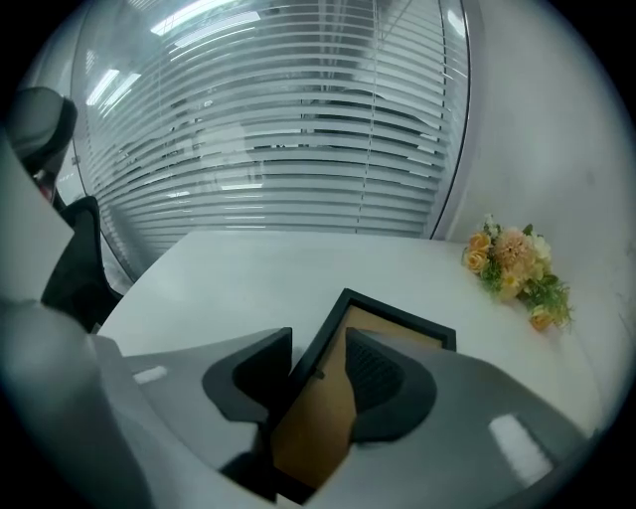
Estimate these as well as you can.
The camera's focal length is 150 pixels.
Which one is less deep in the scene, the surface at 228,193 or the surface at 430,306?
The surface at 430,306.
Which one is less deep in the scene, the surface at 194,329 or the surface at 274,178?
The surface at 194,329.
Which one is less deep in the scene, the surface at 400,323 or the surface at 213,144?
The surface at 400,323.
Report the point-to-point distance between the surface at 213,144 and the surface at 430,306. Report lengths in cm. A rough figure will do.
Approx. 40 centimetres.
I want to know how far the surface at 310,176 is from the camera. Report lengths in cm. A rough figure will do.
Approx. 24 centimetres.
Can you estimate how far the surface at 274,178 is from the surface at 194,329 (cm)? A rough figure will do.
Approx. 24 centimetres.
